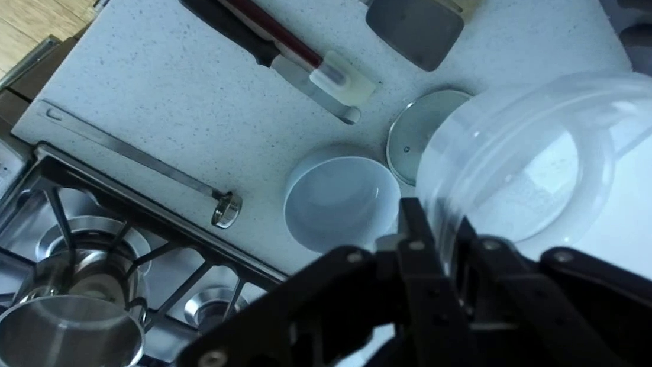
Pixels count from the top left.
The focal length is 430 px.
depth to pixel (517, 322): 0.092 m
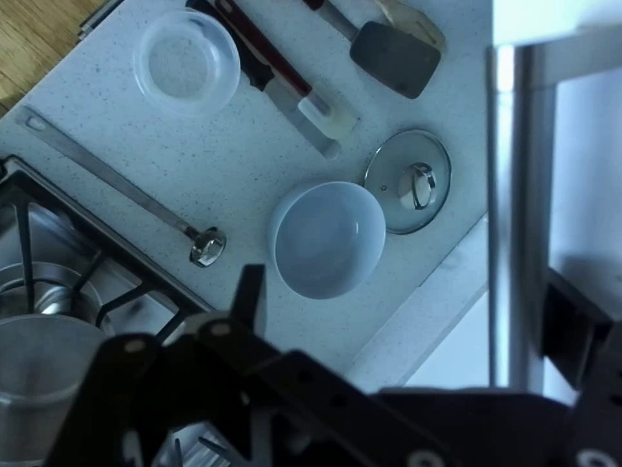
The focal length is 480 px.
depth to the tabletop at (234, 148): 0.636 m
